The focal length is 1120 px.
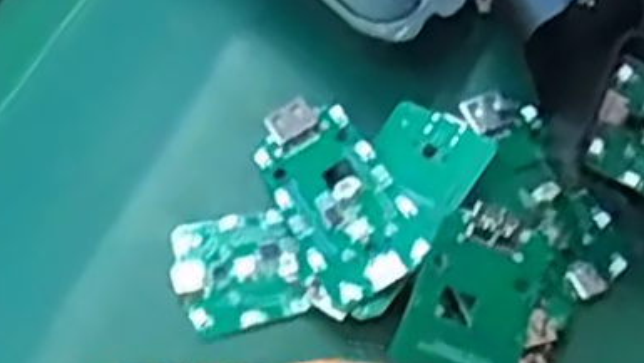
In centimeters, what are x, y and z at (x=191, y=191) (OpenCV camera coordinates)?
(-4.2, 0.3, 36.0)

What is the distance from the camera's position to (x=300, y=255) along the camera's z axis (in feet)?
0.997

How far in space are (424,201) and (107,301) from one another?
0.404 feet

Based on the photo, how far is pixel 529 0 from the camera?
30.7 centimetres

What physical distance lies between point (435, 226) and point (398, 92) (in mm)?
70

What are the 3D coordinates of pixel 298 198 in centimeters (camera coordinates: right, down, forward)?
(-0.7, 0.4, 31.1)

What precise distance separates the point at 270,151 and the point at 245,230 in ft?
0.079

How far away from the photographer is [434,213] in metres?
0.299

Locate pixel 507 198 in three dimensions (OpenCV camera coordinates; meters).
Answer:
(0.052, 0.004, 0.316)

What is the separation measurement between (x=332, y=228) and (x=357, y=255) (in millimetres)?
11

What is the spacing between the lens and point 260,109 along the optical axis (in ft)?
1.159

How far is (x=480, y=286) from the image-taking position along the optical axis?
0.948 feet

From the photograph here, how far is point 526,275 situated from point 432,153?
0.044 metres

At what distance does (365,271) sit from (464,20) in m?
0.098

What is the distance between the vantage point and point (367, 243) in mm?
299

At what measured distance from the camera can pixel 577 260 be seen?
0.313 metres

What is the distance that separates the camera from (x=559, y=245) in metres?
0.315

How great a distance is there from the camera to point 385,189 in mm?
305
